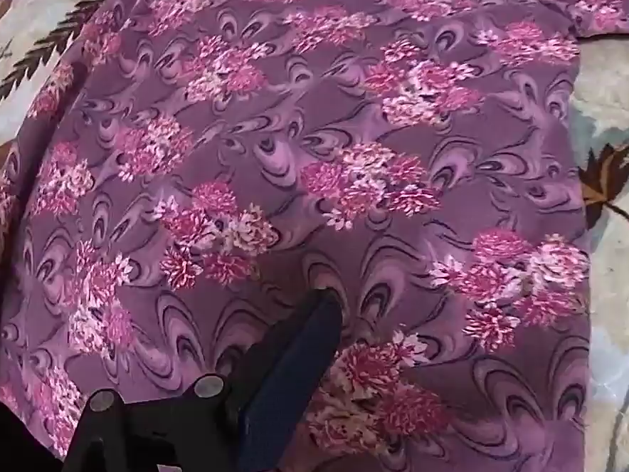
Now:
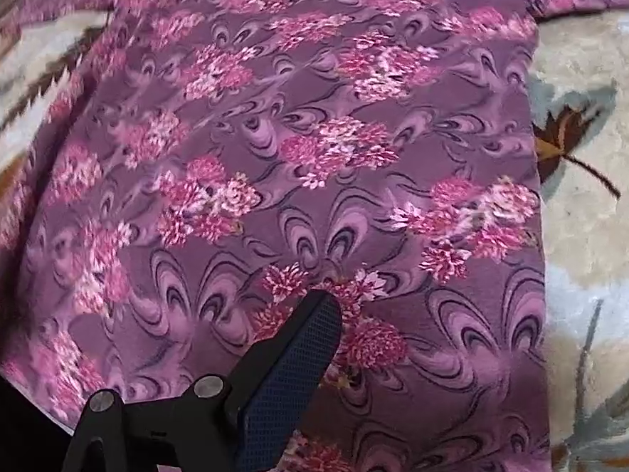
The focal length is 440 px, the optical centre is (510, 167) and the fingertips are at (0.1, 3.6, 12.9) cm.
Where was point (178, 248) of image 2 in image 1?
[187, 292]
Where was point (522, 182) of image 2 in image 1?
[573, 242]
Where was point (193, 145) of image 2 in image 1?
[198, 165]
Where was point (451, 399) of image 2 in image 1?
[494, 466]
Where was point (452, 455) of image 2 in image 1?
out of view
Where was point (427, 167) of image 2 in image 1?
[470, 216]
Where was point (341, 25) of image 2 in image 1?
[364, 27]
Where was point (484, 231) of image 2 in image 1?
[534, 297]
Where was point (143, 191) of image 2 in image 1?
[142, 218]
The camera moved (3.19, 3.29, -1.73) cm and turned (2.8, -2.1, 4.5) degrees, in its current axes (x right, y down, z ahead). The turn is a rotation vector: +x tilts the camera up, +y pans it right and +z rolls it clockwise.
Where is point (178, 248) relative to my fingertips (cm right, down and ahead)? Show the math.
In image 1: (187, 292)
Lens distortion: too large to triangulate
Estimated depth ≈ 16.8 cm
Right of the camera ≈ -16.3 cm
Down from the camera ≈ 4.0 cm
From the fingertips = (right, down, depth) - fingertips = (-16.3, 4.0, 16.8) - (0.1, 3.6, 12.9) = (-16.4, 0.4, 3.9) cm
Between the fingers? no
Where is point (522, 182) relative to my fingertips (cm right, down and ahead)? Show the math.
In image 1: (573, 242)
Lens distortion: small
With the camera's turn undone = (573, 242) rotated by (-2.8, 2.1, -4.5) degrees = (597, 259)
Shift in y = 259 - 182 = 77 px
Pixels from centre = 259 - 167 = 92 px
Depth = (focal length × move down - pixels from centre × move ahead) / shift = (440 × 3.29 - 92 × (-1.73)) / 77 = (1447.6 - (-159.16)) / 77 = 1606.76 / 77 = 20.9 cm
Right of the camera = (x - centre x) × depth / focal length = (522 - 510) × 20.9 / 440 = 0.6 cm
Down from the camera = (y - centre y) × depth / focal length = (182 - 167) × 20.9 / 440 = 0.7 cm
From the fingertips = (right, down, depth) - fingertips = (0.6, 0.7, 20.9) - (0.1, 3.6, 12.9) = (0.5, -2.9, 8.0) cm
Between the fingers? no
